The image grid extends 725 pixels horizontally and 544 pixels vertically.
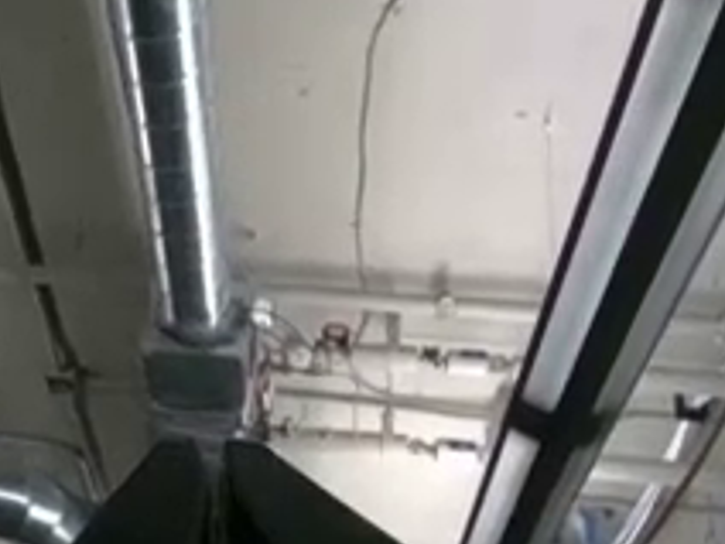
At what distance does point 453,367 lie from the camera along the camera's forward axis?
3.26 meters

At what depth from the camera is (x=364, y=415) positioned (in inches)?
135.47

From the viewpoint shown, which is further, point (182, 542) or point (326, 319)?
point (326, 319)

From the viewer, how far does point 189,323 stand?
2.83 m

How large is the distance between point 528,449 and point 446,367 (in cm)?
74.6

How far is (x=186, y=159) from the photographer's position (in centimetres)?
227.0

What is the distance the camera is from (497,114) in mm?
2557

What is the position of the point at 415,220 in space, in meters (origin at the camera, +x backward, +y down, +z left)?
(-2.836, -0.126, -0.117)

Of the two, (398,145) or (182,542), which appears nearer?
(182,542)

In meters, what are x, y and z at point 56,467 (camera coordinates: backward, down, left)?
(-3.726, 0.680, 1.058)

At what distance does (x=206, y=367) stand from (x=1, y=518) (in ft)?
3.39

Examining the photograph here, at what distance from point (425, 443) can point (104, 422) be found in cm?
104.3

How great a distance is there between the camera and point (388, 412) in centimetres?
340.2

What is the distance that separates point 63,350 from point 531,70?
5.290 ft

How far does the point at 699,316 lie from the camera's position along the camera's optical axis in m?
3.09

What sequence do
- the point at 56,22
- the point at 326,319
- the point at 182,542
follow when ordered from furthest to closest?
the point at 326,319
the point at 56,22
the point at 182,542

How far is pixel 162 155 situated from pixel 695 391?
1804 millimetres

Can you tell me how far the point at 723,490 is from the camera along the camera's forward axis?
3.62 meters

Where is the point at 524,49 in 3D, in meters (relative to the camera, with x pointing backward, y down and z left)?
(-2.419, -0.457, -0.318)

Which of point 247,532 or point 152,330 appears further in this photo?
point 152,330

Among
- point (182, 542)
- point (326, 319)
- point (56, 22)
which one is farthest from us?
point (326, 319)

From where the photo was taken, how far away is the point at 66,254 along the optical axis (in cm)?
293.0

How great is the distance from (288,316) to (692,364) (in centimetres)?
109.2
